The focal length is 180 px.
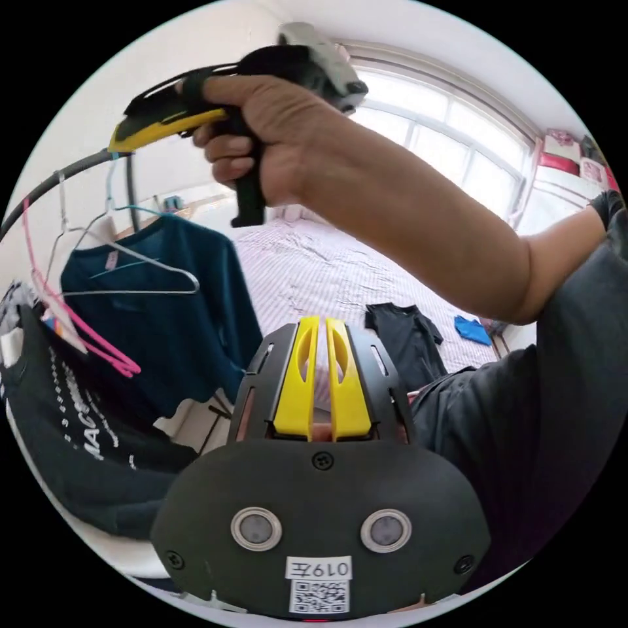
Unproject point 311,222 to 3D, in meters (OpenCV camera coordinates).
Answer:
(-0.079, -1.560, 2.743)

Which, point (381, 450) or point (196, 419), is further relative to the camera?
point (196, 419)

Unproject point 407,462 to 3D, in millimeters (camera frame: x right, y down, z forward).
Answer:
(29, 46, 44)

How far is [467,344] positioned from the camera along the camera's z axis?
1335 millimetres

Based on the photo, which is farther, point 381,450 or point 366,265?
point 366,265

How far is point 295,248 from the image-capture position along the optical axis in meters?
2.02

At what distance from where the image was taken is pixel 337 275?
1745 millimetres

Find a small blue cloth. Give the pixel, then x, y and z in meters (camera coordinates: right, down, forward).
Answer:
[472,329], at (1.561, 0.096, 1.458)

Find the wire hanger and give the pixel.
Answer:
(130, 271)

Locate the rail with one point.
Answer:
(55, 177)

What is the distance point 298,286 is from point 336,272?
0.46 meters

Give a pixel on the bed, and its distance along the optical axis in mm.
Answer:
(307, 275), 1667 mm

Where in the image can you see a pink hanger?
(78, 327)

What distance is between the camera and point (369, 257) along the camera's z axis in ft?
7.06

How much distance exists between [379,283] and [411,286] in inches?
16.32

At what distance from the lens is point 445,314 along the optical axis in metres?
1.61

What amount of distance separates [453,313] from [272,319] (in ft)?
5.95

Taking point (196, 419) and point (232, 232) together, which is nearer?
point (196, 419)

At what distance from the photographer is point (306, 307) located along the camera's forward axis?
1.37 metres

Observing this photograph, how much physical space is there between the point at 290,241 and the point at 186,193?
129.2cm

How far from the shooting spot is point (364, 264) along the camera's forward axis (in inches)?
78.77

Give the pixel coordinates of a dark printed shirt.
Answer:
(78, 432)

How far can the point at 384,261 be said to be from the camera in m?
2.11
